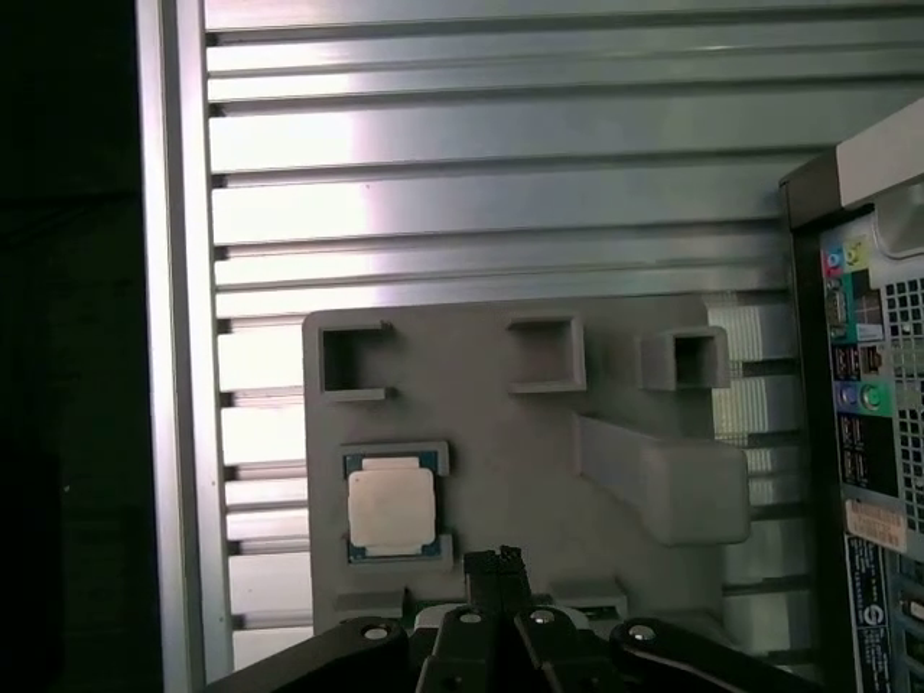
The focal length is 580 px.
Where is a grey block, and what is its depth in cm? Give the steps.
Pixel: (685, 484)
Edges: (652, 535), (669, 440)
Span in pixels = √((669 − 652)² + (535 − 440)²) = 97 px
Actual span ≈ 2.9 cm
Depth = focal length × actual span ÷ span in pixels = 580 × 2.9 ÷ 97 = 17.3 cm
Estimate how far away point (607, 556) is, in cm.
30.4
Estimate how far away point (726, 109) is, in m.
0.319
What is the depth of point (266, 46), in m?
0.316
